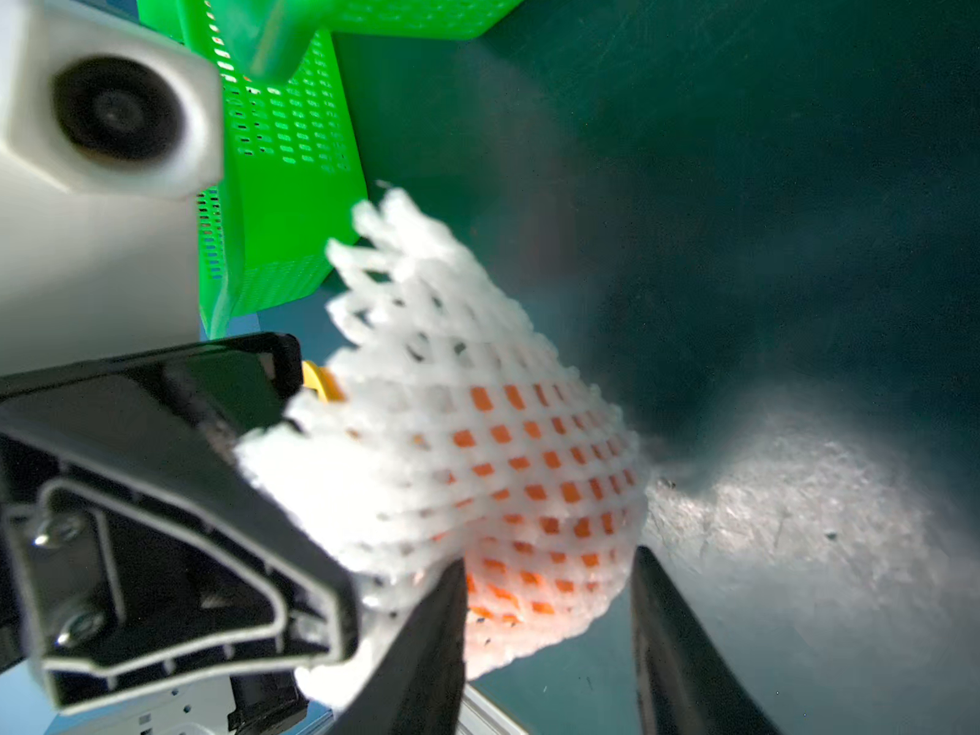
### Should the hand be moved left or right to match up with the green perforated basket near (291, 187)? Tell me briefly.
From what I can see, left.

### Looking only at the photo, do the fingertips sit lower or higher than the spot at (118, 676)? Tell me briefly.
The fingertips are higher in the photo.

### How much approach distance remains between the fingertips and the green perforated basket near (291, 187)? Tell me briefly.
Something like 21.4 centimetres.

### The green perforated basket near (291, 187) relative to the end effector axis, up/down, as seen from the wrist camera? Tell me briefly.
Just 5.4 centimetres up.

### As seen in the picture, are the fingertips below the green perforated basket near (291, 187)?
Yes.

